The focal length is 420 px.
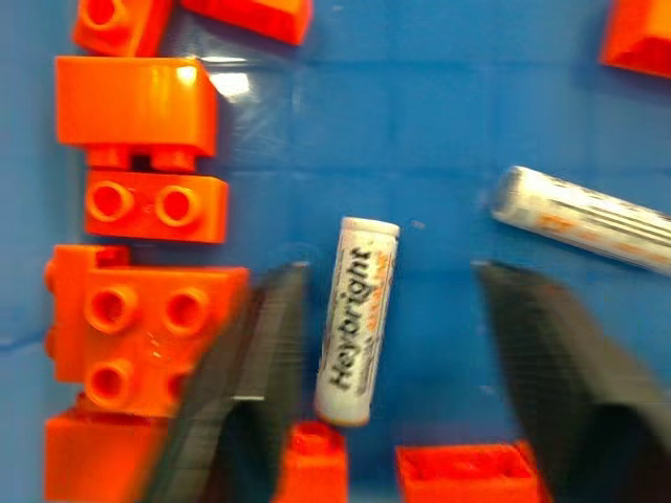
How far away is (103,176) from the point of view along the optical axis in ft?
0.326

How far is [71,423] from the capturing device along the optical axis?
95 millimetres

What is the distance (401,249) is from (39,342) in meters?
0.102

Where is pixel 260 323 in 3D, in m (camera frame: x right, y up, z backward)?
(-0.013, -0.014, -0.080)

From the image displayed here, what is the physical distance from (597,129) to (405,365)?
0.086 metres

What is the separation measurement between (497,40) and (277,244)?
0.084 metres

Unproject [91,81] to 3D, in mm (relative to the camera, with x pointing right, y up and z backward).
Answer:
(-55, 40, -95)

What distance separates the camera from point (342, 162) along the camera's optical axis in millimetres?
115

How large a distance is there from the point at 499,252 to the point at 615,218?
2.9cm

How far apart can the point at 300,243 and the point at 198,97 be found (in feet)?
0.147

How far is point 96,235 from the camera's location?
0.366 feet

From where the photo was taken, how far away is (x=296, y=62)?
11.4cm

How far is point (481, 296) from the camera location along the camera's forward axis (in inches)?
4.53

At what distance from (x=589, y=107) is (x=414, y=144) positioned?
0.051 metres

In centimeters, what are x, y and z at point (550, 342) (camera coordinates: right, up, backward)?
(3.7, -1.5, -6.8)

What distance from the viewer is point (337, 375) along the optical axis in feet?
0.342

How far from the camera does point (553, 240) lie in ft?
0.381

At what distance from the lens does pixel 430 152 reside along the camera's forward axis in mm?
115
